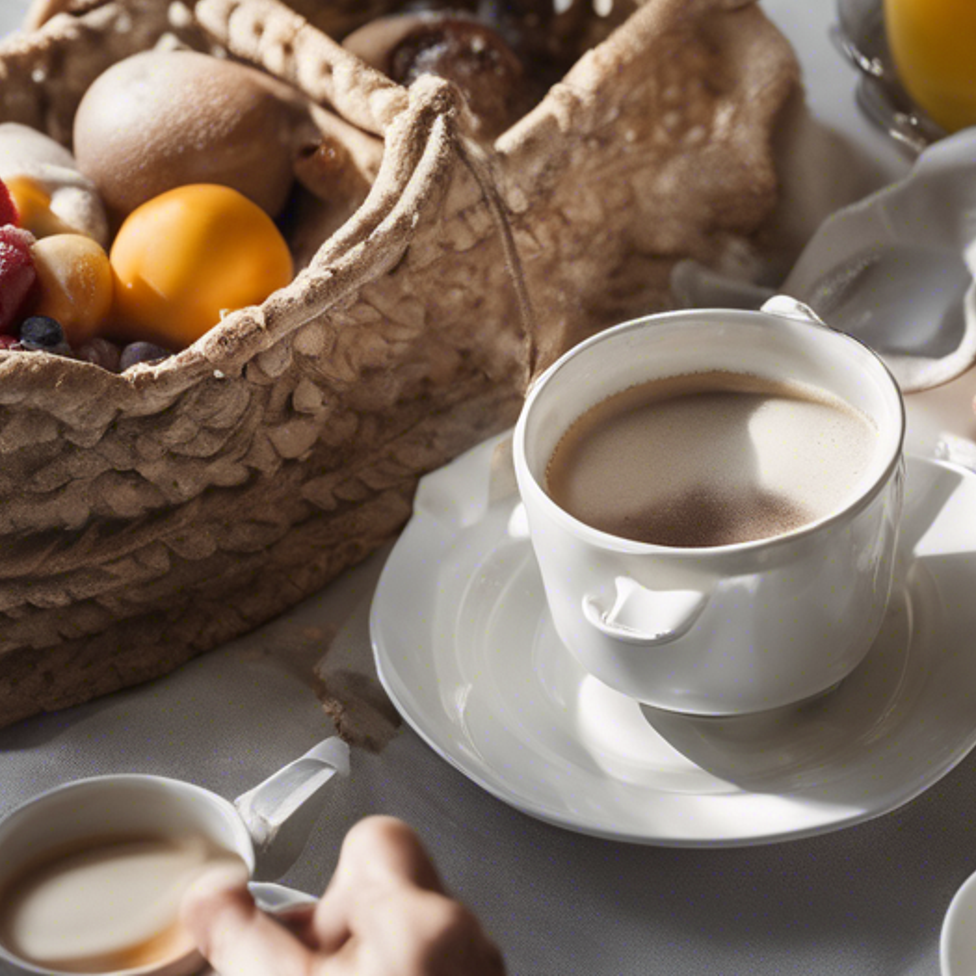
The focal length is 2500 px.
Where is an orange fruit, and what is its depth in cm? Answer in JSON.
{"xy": [194, 263], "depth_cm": 66.5}
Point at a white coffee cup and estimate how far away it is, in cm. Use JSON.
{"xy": [716, 590], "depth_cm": 54.4}
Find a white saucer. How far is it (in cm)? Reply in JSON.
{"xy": [668, 759], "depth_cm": 58.1}
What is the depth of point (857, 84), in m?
0.826
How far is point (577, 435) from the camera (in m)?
0.605
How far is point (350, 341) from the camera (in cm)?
64.9
